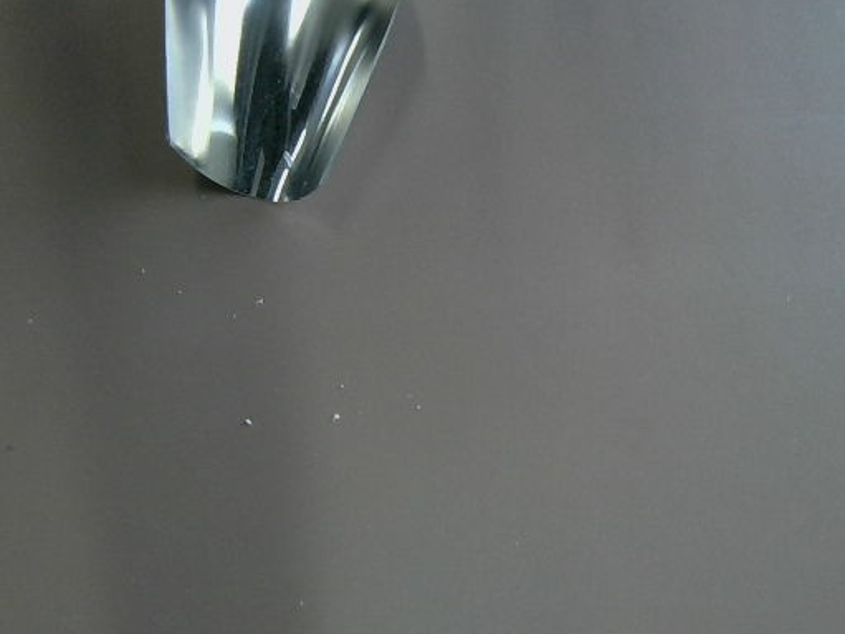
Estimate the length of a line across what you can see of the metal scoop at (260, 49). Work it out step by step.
True span: about 8.7 cm
Edge pixels: (167, 49), (379, 49)
Span in pixels = 379 - 167 = 212 px
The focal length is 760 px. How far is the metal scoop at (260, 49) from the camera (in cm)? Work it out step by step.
Distance from the camera = focal length * true span / span in pixels = 760 * 8.7 / 212 = 31.2 cm
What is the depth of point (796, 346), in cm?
37.1
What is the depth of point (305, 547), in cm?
35.2
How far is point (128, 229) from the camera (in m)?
0.345
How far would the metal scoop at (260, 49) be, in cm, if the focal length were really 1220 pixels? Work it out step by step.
Distance from the camera = focal length * true span / span in pixels = 1220 * 8.7 / 212 = 50.1 cm
